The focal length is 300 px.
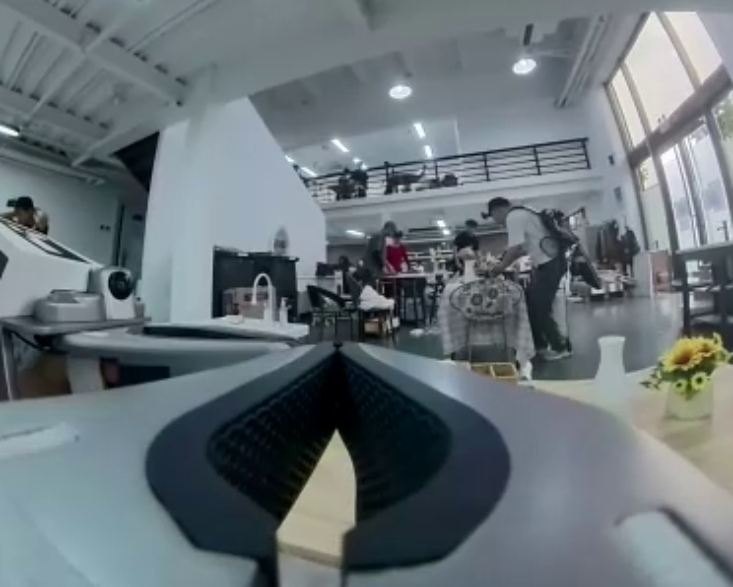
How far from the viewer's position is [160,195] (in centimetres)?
241.4

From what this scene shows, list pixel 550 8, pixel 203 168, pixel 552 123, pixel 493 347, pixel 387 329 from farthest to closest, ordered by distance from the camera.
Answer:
1. pixel 552 123
2. pixel 387 329
3. pixel 493 347
4. pixel 203 168
5. pixel 550 8

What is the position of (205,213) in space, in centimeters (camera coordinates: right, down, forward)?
(-128.2, -57.9, 211.5)

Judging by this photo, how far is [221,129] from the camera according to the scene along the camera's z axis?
2.118 metres

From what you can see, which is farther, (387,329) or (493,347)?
(387,329)

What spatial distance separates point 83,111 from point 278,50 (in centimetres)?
260.1

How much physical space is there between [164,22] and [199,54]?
42.6 cm

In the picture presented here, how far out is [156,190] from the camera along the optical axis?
242.4 cm

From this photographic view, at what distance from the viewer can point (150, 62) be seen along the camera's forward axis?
1611 millimetres

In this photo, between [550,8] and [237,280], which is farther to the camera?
[237,280]

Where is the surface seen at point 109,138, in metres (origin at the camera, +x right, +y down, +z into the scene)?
(-3.045, -1.596, 2.434)

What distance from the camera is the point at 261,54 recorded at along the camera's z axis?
171.1 centimetres

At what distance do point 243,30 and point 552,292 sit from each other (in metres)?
3.188

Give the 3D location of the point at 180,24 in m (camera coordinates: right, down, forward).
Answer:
(-1.349, -1.814, 1.291)

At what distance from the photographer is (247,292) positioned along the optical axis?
2614 millimetres

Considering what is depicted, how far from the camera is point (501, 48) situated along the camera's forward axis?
4.538 metres

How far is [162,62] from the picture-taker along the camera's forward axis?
164.5 cm

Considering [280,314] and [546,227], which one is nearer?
[280,314]

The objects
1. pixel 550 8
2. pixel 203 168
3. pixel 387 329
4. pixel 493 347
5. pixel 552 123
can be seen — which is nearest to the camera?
pixel 550 8

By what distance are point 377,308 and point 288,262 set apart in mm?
1209

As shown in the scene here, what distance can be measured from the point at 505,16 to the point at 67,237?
19.582 feet

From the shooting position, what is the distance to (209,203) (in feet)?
7.022

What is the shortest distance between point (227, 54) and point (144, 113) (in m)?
1.241
